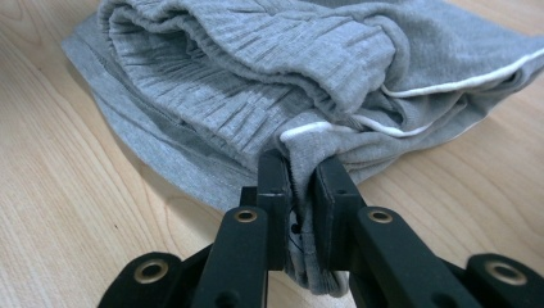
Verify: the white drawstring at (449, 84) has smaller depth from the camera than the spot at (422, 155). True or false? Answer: True.
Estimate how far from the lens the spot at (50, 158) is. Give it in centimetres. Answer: 15.9 centimetres.
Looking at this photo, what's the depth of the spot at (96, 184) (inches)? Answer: 6.0 inches.
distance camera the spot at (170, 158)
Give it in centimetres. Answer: 14.9 centimetres.
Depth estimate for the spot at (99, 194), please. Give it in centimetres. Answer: 14.8 centimetres.
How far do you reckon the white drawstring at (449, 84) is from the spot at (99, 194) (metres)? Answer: 0.176 metres.
